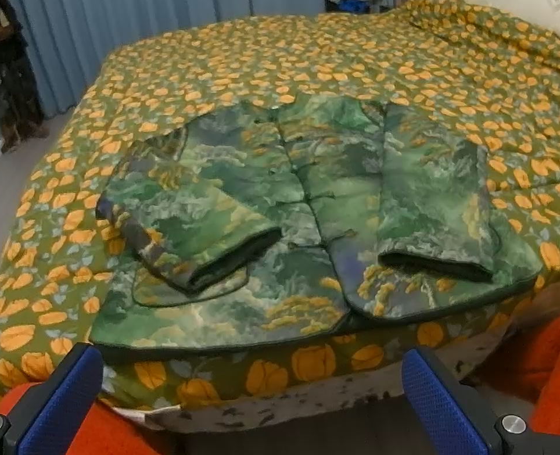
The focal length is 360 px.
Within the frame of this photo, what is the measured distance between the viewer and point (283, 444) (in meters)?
0.695

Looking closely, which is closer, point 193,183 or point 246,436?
point 193,183

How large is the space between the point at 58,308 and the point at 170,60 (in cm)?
114.1

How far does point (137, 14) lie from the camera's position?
2034 mm

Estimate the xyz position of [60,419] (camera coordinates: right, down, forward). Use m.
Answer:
(-0.059, 0.052, 0.074)

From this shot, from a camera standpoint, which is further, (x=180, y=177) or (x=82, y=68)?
(x=82, y=68)

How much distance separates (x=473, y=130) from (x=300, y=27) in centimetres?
111.3

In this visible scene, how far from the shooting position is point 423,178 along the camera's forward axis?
49.6cm

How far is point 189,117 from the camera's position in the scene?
2.696 feet

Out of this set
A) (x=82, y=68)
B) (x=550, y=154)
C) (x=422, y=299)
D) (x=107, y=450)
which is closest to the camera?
(x=107, y=450)

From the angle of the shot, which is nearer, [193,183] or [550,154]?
[193,183]

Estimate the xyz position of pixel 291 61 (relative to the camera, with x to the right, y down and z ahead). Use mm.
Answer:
(46, -552, 1111)

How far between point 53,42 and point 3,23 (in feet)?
1.791

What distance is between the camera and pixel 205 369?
1.121 ft

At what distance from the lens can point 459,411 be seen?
77 millimetres

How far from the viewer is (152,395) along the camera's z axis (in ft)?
1.084

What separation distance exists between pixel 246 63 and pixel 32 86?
181.4 centimetres

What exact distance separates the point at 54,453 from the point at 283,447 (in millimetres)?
758

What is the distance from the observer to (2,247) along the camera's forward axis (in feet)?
4.181

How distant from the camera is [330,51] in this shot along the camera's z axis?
1184mm

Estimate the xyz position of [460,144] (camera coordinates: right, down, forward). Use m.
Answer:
(0.287, -0.132, 0.510)

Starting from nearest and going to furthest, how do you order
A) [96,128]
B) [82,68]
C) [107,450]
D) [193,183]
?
[107,450] < [193,183] < [96,128] < [82,68]

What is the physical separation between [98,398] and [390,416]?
660 mm
